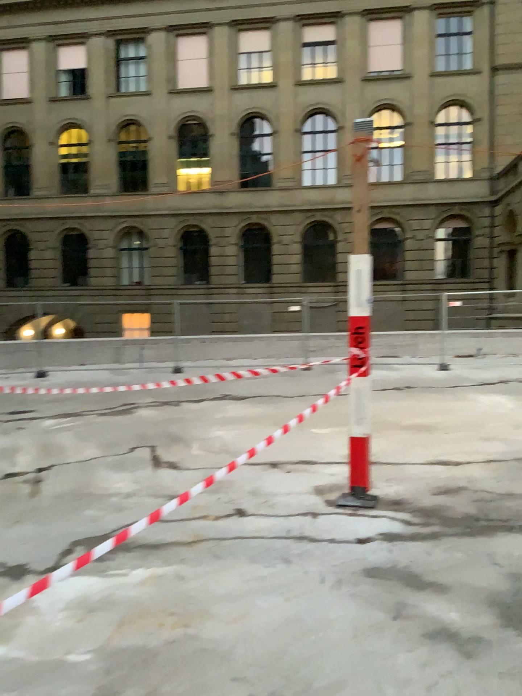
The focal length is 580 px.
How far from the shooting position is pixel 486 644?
2.63 m

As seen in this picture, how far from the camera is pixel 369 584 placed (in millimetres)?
3230

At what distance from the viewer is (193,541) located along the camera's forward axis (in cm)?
397

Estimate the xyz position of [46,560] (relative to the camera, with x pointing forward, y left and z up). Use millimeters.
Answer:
(3744, 1384, -1423)

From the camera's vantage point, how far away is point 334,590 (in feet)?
10.4

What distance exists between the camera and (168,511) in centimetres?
456

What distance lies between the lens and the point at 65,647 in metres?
2.75

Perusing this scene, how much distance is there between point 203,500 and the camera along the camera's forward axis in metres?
4.77

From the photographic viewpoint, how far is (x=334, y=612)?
295 centimetres

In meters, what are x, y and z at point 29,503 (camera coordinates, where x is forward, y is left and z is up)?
(4.72, 1.88, -1.33)

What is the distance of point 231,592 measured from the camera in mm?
3213

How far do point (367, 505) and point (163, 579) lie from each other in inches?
70.4

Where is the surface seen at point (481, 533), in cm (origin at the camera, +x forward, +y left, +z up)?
(394, -151, -131)

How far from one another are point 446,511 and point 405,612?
1.60 m
